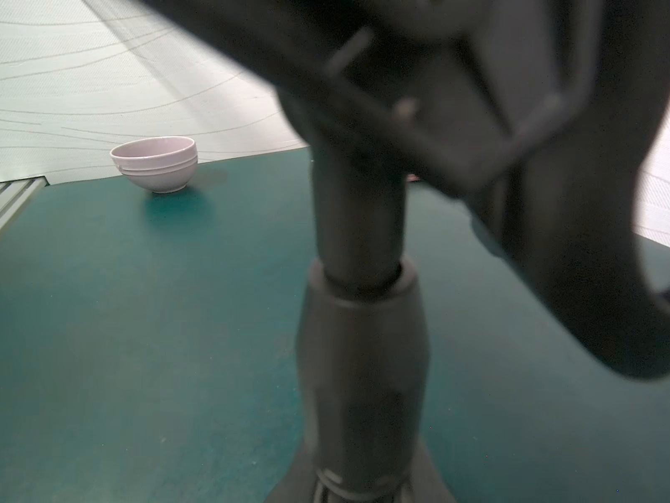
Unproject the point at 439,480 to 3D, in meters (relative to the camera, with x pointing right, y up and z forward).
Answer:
(0.023, -0.047, 0.062)

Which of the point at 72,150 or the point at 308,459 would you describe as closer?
the point at 308,459

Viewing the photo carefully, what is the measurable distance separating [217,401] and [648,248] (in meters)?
0.524

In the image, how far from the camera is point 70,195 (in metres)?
0.487

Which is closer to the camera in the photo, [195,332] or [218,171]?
[195,332]

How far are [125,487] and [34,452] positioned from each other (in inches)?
2.62

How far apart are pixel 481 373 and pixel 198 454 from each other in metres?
0.202

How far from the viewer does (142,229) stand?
0.398 metres

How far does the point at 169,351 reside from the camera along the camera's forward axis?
0.240 meters

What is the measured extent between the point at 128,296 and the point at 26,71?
479 mm

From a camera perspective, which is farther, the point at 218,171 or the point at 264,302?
the point at 218,171

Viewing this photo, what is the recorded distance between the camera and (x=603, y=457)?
0.549ft

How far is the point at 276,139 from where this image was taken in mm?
705

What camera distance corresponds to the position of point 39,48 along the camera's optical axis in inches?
19.14

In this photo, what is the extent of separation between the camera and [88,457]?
0.180m

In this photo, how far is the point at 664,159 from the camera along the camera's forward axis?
326mm

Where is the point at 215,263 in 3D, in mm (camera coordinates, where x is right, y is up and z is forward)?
(-136, -13, 333)

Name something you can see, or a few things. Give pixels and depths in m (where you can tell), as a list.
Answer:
- thin rod (358,226)
- thick sleeve (363,370)
- pale bowl (155,162): 0.446 m
